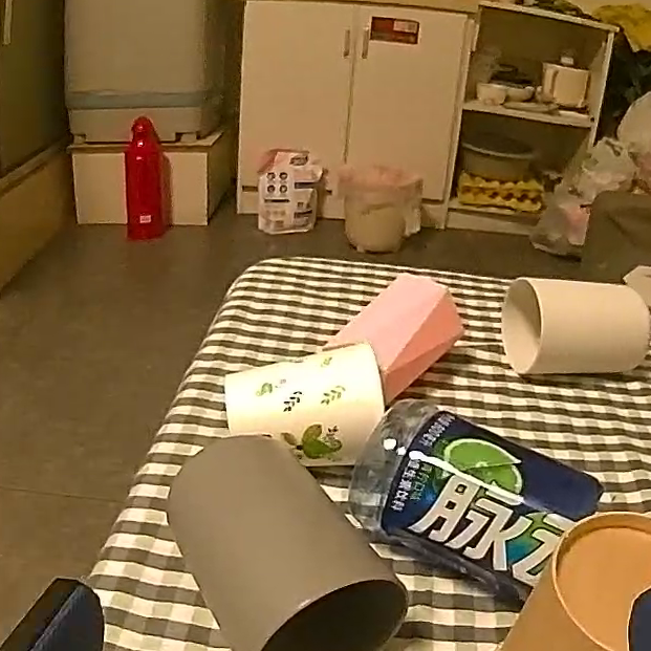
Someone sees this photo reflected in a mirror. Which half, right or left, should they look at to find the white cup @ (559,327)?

Left

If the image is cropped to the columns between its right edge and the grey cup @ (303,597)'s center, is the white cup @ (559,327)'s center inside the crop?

Yes

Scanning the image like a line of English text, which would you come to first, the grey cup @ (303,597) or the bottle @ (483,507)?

The grey cup

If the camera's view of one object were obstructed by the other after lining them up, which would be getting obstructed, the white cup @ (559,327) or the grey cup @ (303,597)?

The white cup

